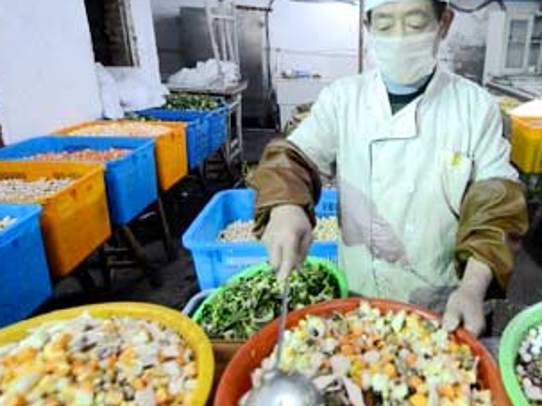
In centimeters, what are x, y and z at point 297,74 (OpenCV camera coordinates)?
(81, -334, 1078)

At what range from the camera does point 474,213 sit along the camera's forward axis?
1306mm

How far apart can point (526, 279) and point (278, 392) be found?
153 inches

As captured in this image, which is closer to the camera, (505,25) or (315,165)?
(315,165)

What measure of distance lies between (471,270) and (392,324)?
0.32m

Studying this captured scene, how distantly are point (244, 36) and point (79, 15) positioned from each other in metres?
5.85

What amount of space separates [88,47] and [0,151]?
1.99 metres

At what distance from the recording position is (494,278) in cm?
120

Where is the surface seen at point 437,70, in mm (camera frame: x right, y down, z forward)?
(713, -567, 1635)

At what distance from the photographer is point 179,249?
5.15 metres

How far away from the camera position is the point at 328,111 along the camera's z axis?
68.2 inches

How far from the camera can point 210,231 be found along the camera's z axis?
3.42 metres

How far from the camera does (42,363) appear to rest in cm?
113

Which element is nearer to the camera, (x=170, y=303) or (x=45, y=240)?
(x=45, y=240)

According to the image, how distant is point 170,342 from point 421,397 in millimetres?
683

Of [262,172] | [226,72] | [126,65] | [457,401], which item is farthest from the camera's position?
[226,72]

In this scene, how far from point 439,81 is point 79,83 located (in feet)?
15.8

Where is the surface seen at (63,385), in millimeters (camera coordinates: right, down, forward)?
(-444, 413, 1071)

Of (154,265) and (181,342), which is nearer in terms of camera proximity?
(181,342)

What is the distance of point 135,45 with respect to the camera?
7.01m

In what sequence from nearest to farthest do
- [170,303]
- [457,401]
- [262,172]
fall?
[457,401] → [262,172] → [170,303]

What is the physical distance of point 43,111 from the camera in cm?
489

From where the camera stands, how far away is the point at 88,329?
127cm
